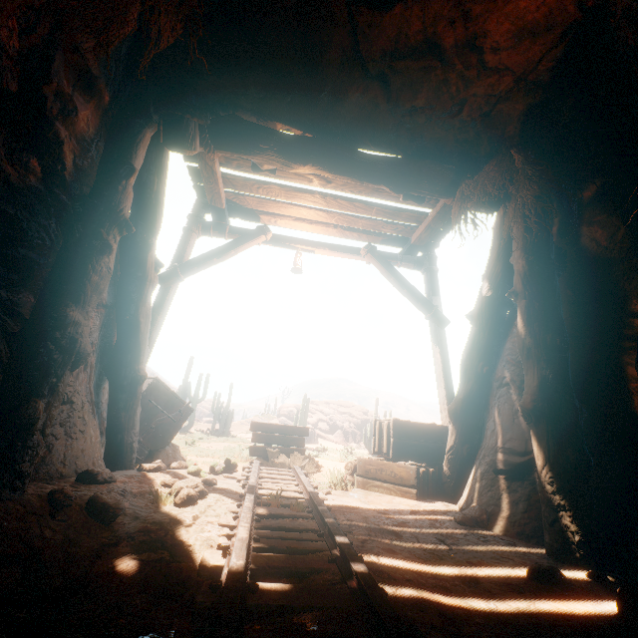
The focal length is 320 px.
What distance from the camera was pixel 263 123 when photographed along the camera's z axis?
4.04 m

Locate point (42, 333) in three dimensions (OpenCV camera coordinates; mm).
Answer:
(-2176, 114, 2510)

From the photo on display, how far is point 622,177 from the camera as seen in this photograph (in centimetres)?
296

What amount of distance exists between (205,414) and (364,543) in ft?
181

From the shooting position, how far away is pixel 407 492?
4.46m

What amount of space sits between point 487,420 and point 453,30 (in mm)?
4406

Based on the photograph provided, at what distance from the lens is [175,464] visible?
16.0ft

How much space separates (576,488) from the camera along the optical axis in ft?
9.14

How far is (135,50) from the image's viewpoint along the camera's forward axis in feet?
10.1

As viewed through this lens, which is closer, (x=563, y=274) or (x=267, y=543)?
(x=267, y=543)

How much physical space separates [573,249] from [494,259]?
1.02 metres

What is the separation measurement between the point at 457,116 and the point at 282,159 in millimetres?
2041

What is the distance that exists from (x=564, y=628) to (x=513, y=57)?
4.29m

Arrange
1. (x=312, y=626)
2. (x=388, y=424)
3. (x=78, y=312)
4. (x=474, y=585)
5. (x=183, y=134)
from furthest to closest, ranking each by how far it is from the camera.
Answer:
(x=388, y=424) > (x=183, y=134) > (x=78, y=312) > (x=474, y=585) > (x=312, y=626)

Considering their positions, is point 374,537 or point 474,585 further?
point 374,537

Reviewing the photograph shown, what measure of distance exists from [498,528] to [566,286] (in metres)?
2.69

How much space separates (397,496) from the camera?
454 cm

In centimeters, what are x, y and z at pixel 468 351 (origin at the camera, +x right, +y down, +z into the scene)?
(215, 47, 460)

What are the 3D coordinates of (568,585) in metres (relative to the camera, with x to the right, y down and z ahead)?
(1.76, 1.88, 2.25)

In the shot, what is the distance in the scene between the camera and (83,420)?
11.0 ft

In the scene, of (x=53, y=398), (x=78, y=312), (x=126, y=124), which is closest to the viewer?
(x=53, y=398)

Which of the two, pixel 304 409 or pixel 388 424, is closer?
pixel 388 424

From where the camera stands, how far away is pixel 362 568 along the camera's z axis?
6.22ft
